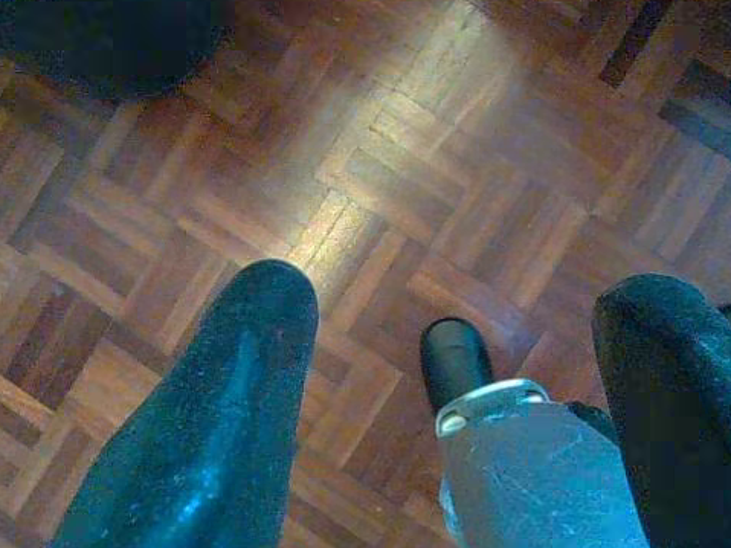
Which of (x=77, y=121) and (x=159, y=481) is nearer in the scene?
(x=159, y=481)

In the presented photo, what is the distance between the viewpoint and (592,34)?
0.630m

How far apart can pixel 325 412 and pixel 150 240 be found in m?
0.268

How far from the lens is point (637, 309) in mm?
85

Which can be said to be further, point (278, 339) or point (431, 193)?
point (431, 193)

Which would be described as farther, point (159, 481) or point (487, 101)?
point (487, 101)

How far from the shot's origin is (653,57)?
2.048 ft

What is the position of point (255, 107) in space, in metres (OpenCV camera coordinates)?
(-0.118, -0.180, 0.670)

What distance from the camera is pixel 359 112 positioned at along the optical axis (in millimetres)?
658

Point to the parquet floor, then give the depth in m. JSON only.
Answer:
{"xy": [421, 104], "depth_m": 0.650}

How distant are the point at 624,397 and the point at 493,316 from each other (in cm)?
55.6

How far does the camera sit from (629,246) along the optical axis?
62.1cm

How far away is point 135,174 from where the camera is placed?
2.256 feet

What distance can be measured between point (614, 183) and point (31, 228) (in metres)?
0.637

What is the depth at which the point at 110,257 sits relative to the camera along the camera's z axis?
2.262 feet

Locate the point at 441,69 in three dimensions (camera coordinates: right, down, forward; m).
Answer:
(0.082, -0.219, 0.648)

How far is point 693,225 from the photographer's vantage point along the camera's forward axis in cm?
61.2
